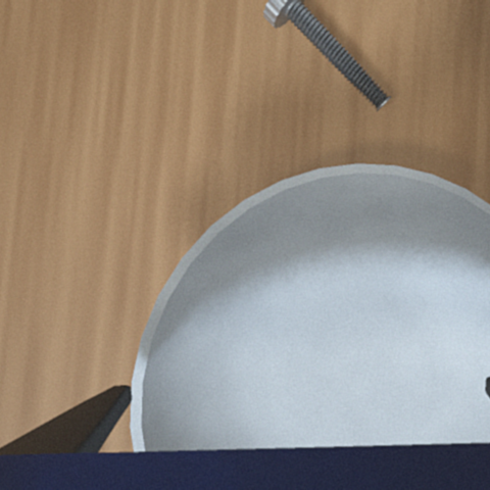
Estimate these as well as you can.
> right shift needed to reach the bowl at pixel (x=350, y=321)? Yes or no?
yes
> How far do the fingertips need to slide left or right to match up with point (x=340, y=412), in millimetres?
right: 12 mm
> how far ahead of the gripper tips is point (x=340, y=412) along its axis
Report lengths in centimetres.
4.2 cm
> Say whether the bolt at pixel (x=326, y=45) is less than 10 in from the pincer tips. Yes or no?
yes
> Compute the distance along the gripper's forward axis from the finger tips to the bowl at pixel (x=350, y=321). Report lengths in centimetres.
5.1 cm
